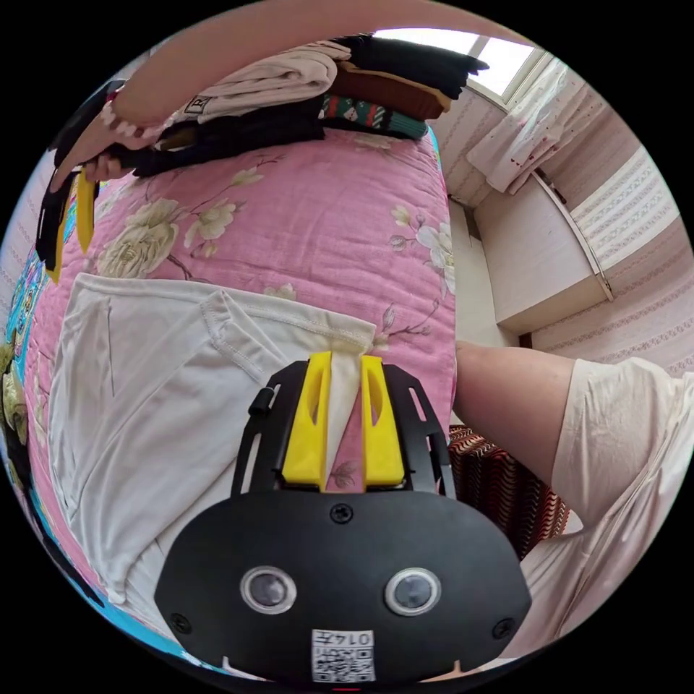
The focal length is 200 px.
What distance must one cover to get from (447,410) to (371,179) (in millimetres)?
367

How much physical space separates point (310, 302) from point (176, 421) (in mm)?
166

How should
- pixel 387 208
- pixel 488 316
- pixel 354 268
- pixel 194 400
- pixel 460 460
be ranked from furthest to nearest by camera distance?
pixel 488 316 → pixel 460 460 → pixel 387 208 → pixel 354 268 → pixel 194 400

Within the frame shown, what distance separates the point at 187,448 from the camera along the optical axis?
131mm

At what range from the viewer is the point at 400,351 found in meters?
0.191

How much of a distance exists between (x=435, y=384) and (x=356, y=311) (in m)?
0.108

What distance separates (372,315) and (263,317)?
103 mm

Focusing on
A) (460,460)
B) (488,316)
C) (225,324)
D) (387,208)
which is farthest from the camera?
(488,316)

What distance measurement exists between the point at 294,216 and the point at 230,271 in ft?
0.352

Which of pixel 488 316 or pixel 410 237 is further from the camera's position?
pixel 488 316

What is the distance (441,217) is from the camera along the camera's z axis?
0.279 meters

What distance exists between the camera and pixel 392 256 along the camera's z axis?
0.730ft

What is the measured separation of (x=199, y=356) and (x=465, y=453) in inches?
28.39

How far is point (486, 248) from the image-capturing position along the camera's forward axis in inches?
50.31

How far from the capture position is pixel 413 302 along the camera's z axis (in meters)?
0.211

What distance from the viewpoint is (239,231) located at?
0.196 meters

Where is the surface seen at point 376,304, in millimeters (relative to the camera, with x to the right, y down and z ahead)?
(26, -50, 200)

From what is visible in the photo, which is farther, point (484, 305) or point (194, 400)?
point (484, 305)

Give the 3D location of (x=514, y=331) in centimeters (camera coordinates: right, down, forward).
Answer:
(117.2, -16.4, 117.5)

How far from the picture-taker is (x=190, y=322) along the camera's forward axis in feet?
0.526

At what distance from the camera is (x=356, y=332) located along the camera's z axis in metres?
0.182

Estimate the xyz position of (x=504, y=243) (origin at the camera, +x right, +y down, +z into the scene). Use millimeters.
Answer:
(1135, -814, 1115)
